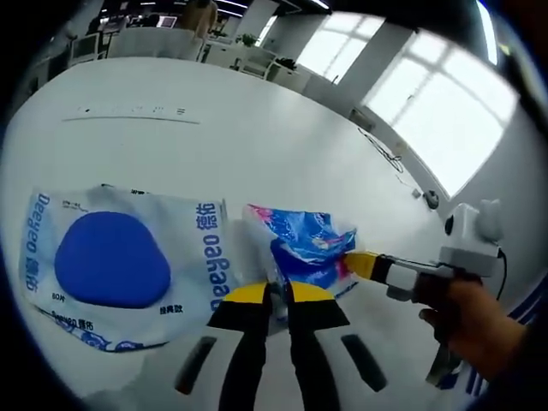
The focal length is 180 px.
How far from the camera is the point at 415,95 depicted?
1430 mm

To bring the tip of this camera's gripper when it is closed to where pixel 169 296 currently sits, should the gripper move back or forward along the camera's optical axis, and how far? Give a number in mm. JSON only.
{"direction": "back", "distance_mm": 28}

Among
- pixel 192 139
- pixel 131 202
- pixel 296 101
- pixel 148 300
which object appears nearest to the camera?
pixel 148 300

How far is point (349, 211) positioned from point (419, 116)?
218.8cm

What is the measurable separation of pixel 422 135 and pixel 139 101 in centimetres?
235.4

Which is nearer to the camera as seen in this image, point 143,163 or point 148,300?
point 148,300

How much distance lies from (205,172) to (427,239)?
702mm

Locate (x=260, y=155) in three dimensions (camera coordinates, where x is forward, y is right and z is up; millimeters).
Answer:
(274, -29, 76)

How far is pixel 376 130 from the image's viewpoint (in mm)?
1964

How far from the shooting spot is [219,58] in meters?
1.96

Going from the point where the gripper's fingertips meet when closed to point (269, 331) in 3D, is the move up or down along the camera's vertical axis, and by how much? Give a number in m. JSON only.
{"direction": "down", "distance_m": 0.055}

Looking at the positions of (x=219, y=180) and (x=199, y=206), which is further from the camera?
(x=219, y=180)

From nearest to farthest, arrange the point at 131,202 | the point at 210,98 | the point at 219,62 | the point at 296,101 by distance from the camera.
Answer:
1. the point at 131,202
2. the point at 210,98
3. the point at 296,101
4. the point at 219,62

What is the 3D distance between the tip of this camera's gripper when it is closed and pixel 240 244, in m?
0.04

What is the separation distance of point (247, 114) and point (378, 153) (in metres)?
0.79

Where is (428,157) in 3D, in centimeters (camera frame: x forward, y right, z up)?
(144.9, 165.8, 51.1)

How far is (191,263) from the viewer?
0.370 feet

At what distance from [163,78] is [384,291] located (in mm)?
666

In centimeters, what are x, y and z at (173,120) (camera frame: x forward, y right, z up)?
(23.0, -16.9, 13.4)

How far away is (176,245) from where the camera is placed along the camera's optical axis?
0.12 m

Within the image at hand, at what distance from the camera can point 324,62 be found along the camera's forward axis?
263.4cm

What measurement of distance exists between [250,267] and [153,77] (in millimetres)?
528

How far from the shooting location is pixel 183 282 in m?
0.10

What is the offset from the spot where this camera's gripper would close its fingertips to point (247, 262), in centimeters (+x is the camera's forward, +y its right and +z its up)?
(0.4, -2.1, 0.7)

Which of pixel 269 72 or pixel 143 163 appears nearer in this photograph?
pixel 143 163

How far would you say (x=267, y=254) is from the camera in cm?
12.4

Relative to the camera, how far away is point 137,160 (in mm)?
157
